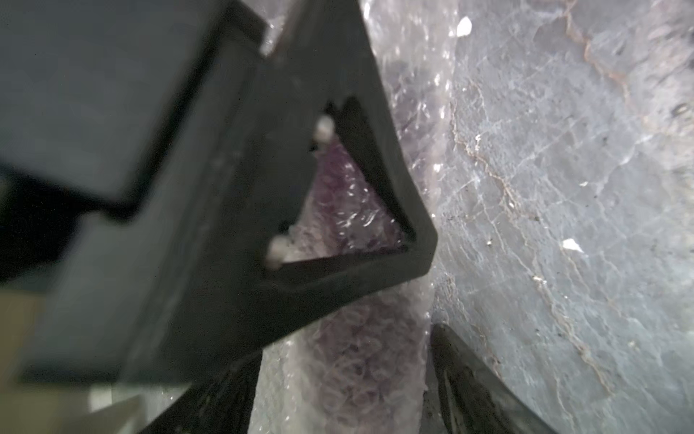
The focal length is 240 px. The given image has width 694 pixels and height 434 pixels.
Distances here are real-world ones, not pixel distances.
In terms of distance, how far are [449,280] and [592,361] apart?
0.178 ft

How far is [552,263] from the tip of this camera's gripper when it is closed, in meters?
0.087

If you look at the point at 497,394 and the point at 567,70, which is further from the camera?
the point at 567,70

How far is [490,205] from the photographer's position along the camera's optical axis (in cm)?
10.7

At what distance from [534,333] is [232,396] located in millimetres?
116

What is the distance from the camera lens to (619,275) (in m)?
0.087

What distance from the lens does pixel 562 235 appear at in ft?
0.311

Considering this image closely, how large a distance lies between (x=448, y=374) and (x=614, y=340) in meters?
0.063

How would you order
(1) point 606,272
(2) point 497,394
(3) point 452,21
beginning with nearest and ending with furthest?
(2) point 497,394, (1) point 606,272, (3) point 452,21

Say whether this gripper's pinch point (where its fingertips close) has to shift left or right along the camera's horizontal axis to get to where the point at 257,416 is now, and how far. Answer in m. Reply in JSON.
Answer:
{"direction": "left", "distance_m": 0.068}

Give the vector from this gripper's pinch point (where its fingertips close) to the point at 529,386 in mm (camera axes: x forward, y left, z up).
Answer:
(6, -77, -19)

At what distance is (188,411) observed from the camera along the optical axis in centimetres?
6.1

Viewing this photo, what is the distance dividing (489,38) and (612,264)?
9.7 cm

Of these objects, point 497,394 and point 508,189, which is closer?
point 497,394

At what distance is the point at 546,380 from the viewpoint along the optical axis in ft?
0.322

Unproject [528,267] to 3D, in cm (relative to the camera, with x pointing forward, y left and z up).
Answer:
(10.0, -7.6, -2.3)

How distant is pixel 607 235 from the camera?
0.289ft

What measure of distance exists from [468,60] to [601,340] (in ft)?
0.386

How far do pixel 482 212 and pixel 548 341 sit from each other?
0.054 metres

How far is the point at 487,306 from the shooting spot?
109 mm

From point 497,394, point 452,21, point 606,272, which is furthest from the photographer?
point 452,21

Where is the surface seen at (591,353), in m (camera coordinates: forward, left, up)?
(0.091, -0.092, -0.051)

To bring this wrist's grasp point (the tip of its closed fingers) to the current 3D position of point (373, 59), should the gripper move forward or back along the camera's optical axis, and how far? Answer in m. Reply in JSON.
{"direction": "back", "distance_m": 0.040}

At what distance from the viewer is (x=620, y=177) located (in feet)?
0.283

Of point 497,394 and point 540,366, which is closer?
point 497,394

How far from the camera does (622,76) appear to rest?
0.086m

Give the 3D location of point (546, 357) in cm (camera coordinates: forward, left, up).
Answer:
(9.8, -8.1, -5.6)
